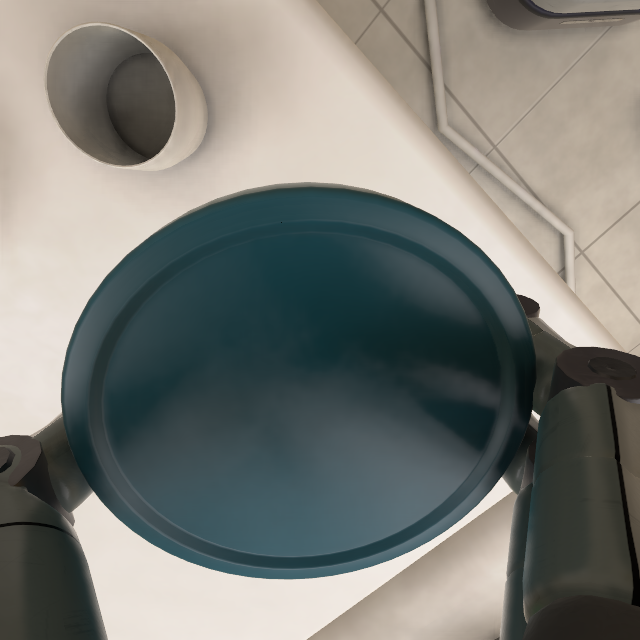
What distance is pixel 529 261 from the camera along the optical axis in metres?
0.34

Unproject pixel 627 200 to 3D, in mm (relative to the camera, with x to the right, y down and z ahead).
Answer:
(910, -354, 1161)

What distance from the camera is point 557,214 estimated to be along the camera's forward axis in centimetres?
116.6

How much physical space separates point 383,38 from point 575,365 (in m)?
1.13

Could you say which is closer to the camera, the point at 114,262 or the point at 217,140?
the point at 217,140

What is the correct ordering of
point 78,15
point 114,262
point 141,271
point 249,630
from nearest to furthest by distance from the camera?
point 141,271, point 78,15, point 114,262, point 249,630

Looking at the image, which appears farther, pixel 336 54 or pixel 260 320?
pixel 336 54

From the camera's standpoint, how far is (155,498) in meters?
0.09

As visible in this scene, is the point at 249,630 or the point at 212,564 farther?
the point at 249,630

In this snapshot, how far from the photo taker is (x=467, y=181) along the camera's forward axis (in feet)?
1.04

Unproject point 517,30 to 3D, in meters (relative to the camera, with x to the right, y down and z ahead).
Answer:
(0.487, -0.714, 0.967)

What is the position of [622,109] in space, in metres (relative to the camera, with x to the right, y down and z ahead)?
(0.815, -0.567, 1.057)

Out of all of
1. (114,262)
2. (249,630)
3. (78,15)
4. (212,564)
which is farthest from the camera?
(249,630)

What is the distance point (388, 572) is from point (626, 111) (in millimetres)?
1281

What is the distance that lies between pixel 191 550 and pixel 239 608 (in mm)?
548

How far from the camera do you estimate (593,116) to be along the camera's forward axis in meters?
1.06

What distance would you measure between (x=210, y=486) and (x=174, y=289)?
0.04 meters

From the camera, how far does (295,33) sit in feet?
0.86

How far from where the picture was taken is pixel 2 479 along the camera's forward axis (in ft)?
0.23

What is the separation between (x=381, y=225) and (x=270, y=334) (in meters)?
0.03

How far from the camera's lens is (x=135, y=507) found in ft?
0.28

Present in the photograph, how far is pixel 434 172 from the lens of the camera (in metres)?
0.31

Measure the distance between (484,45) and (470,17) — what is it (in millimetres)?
72
